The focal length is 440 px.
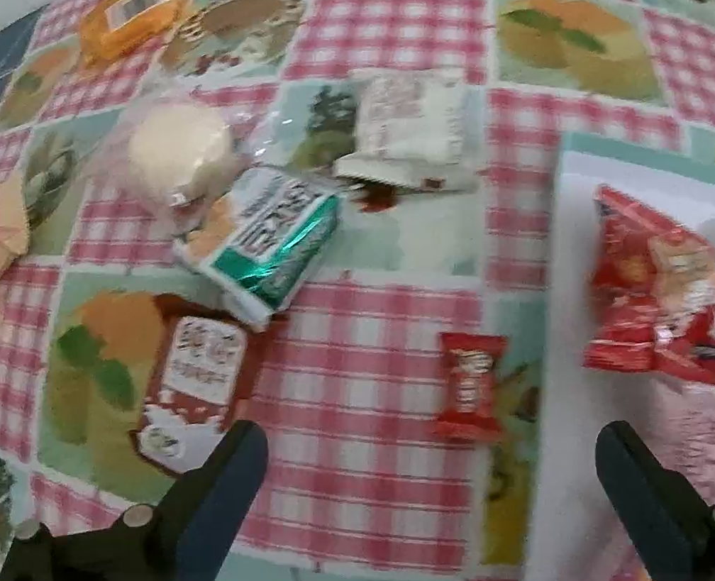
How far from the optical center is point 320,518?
0.540ft

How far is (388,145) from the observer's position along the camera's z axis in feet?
0.640

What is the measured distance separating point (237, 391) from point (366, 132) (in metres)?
0.131

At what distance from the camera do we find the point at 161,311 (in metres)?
0.178

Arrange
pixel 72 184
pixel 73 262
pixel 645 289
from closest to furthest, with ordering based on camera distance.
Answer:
pixel 645 289
pixel 73 262
pixel 72 184

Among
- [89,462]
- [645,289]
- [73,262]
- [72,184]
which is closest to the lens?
[645,289]

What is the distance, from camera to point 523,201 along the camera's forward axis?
19.7cm

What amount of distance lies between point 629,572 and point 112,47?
455 mm

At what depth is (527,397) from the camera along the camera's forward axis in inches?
6.61

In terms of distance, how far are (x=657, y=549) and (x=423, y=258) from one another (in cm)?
15.3

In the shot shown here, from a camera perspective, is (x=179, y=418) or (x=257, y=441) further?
(x=179, y=418)

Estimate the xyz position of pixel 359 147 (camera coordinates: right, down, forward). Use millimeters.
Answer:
(-1, -67, 197)

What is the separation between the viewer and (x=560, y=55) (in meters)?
0.225

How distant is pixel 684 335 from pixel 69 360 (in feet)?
0.983

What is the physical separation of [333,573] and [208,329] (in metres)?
0.114

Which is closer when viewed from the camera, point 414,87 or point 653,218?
point 653,218

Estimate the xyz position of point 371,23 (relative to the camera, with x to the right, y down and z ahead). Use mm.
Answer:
(3, -178, 253)

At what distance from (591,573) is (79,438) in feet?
0.828

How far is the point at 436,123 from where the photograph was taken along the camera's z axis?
196mm

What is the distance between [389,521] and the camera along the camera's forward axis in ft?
0.525

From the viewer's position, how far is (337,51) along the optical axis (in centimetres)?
24.7

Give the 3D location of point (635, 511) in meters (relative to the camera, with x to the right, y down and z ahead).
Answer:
(0.059, 0.049, 0.072)

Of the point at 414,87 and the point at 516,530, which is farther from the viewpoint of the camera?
the point at 414,87
